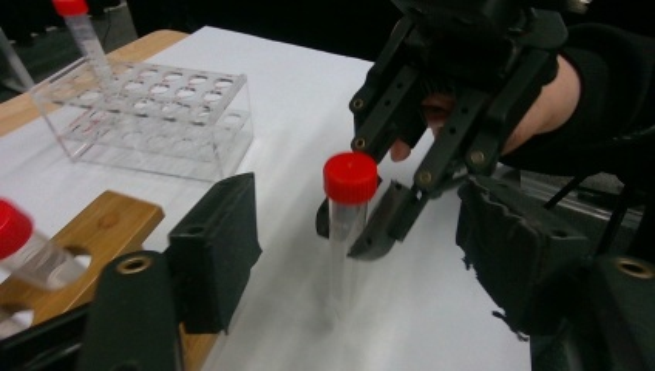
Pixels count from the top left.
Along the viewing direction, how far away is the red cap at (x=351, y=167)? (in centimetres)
12.8
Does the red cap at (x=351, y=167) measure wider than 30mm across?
No
